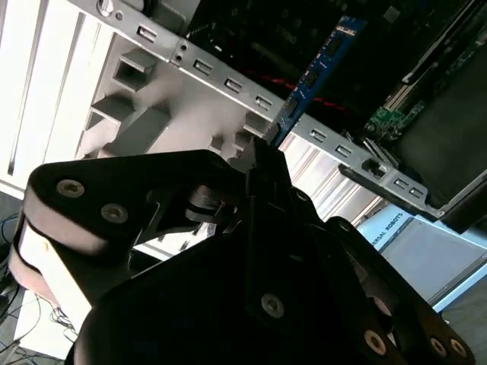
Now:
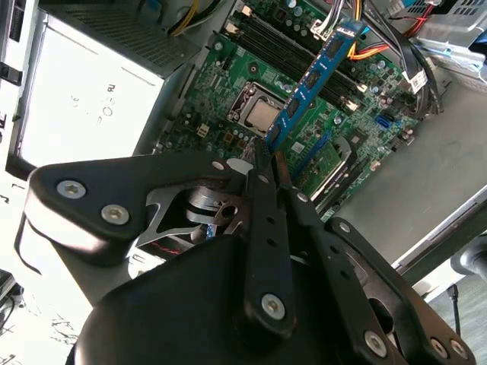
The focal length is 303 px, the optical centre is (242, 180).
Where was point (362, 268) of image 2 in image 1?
on the gripper
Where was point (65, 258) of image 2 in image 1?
on the gripper
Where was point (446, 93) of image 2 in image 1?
out of view
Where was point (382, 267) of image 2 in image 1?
on the gripper
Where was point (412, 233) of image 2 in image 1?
out of view
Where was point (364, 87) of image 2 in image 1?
out of view
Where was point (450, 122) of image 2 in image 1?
out of view
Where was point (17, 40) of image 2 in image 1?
out of view
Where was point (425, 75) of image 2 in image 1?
out of view
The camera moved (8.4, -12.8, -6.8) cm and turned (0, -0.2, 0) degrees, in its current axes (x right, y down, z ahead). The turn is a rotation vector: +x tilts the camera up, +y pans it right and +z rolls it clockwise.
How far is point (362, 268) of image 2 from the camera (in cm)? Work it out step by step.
Match in image 1: it moves with the camera, so can't triangulate
Depth by eye ~ 10.7 cm
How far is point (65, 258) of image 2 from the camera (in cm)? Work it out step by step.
Match in image 1: it moves with the camera, so can't triangulate
Depth by eye ~ 7.1 cm
